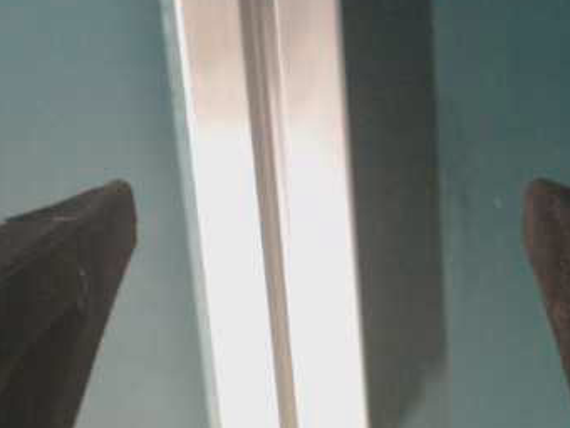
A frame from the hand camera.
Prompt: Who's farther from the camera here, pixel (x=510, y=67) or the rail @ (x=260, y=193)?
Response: Pixel (x=510, y=67)

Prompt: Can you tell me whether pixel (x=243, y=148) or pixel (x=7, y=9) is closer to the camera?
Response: Pixel (x=243, y=148)

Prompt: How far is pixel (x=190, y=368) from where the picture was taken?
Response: Roughly 11.1in

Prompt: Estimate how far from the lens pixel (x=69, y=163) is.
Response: Roughly 10.3in

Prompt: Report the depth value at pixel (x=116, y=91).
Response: Roughly 10.1in

